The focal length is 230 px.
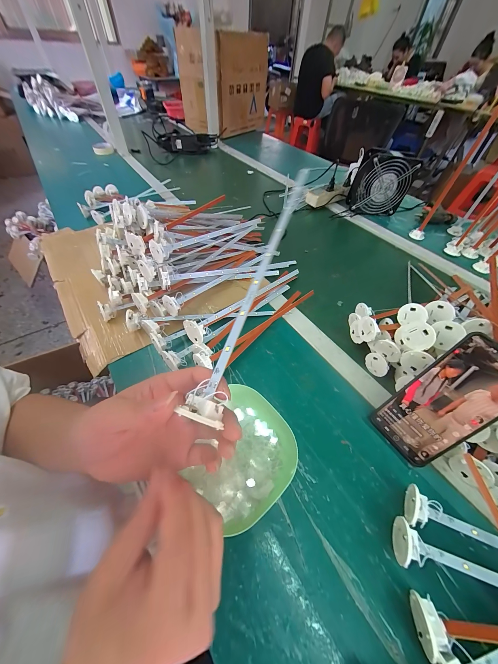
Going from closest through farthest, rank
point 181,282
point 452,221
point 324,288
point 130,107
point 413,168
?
point 181,282 < point 324,288 < point 413,168 < point 452,221 < point 130,107

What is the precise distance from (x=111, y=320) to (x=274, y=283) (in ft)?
1.056

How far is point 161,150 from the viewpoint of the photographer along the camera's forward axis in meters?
1.118

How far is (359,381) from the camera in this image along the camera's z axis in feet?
1.191

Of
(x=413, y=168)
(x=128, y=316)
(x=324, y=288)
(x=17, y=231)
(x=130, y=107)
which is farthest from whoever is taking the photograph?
(x=130, y=107)

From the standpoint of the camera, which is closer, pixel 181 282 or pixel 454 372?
pixel 454 372

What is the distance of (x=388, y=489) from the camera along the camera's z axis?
0.898 feet

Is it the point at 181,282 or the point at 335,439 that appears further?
the point at 181,282

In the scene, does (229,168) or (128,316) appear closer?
(128,316)

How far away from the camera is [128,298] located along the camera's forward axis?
0.438 m

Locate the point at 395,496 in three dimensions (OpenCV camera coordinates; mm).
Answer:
(173, 194, 270)

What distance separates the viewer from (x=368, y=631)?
20.9 centimetres

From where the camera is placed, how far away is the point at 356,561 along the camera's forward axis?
9.27 inches

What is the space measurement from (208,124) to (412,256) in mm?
1357

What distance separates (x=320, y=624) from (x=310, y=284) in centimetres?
47.7

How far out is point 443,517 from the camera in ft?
0.784

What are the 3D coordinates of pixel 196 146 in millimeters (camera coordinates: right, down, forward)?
(-245, -870, 1072)

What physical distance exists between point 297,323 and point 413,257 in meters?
0.417

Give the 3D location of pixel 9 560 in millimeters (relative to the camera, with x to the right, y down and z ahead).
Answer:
(-204, 194, 195)

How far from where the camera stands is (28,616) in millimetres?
190

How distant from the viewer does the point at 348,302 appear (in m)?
0.487

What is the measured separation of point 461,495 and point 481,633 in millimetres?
120

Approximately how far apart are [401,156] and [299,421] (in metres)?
0.771
